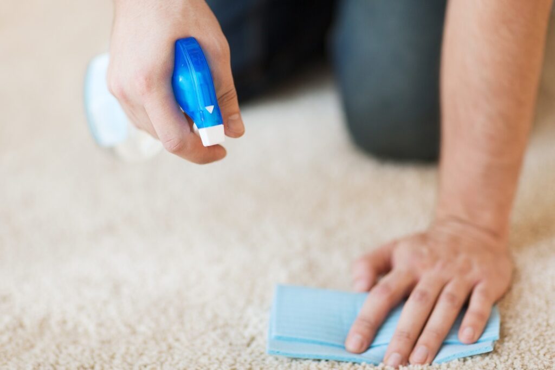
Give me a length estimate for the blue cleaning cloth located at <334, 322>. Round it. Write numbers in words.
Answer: eighteen centimetres
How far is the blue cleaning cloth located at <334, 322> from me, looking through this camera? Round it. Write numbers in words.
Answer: sixty-eight centimetres
